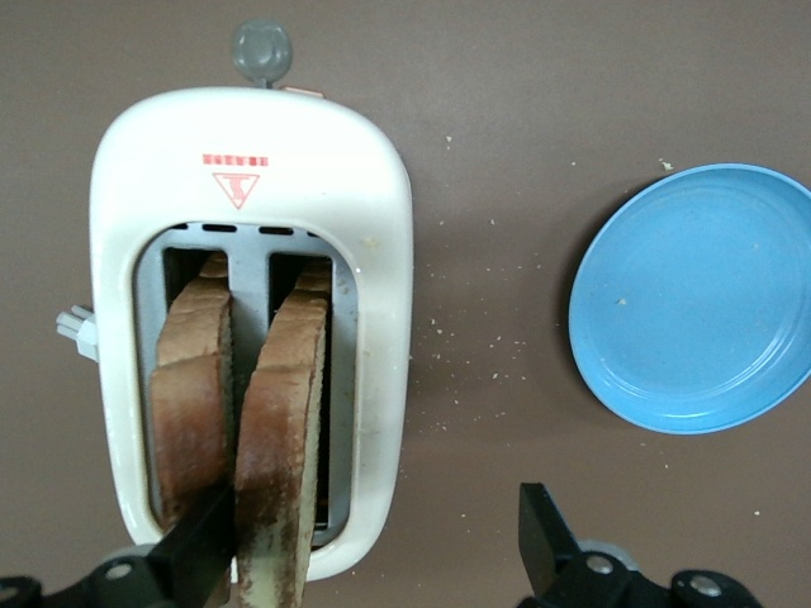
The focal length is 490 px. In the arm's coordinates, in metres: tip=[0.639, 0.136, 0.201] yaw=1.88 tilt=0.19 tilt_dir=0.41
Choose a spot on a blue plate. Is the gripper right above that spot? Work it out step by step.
Blue plate: at (691, 307)
Going straight down, the gripper lands at: (383, 424)
Error right in the image ≈ 0.225 m
Error up in the image ≈ 0.003 m
Image right, in the arm's axes = (cos(yaw), sin(yaw)) = (cos(1.88), sin(1.88)) = (-0.304, 0.953)
Image up, in the arm's axes = (-sin(yaw), cos(yaw)) = (-0.953, -0.304)
Move = error right × image right + error up × image up = 0.225 × (-0.304, 0.953) + 0.003 × (-0.953, -0.304) = (-0.071, 0.214) m
Goal = tip + move = (0.639, 0.136) + (-0.071, 0.214) = (0.568, 0.350) m
Length of the move = √((-0.071)² + 0.214²) = 0.225 m
Lined up (within 0.02 m)? 0.225 ≥ 0.02, so no
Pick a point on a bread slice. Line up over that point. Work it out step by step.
Bread slice: at (276, 452)
Going straight down, the gripper lands at: (383, 424)
Error right in the image ≈ -0.027 m
Error up in the image ≈ 0.027 m, after correcting for the viewing angle (in raw pixels, the point is below the landing spot)
Image right, in the arm's axes = (cos(yaw), sin(yaw)) = (cos(1.88), sin(1.88)) = (-0.304, 0.953)
Image up, in the arm's axes = (-sin(yaw), cos(yaw)) = (-0.953, -0.304)
Move = error right × image right + error up × image up = -0.027 × (-0.304, 0.953) + 0.027 × (-0.953, -0.304) = (-0.018, -0.034) m
Goal = tip + move = (0.639, 0.136) + (-0.018, -0.034) = (0.621, 0.102) m
Length of the move = √((-0.018)² + (-0.034)²) = 0.038 m
Already lined up (within 0.02 m)? 0.038 ≥ 0.02, so no
